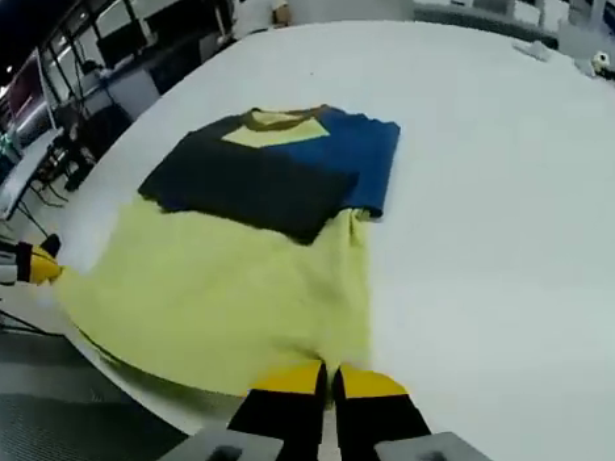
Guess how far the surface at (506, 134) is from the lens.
11.6 in
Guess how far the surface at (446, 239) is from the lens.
8.8 in
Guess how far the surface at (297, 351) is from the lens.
7.3 in
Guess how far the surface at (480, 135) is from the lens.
11.8 in
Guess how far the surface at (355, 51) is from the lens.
21.9 in
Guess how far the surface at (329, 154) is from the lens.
12.4 in
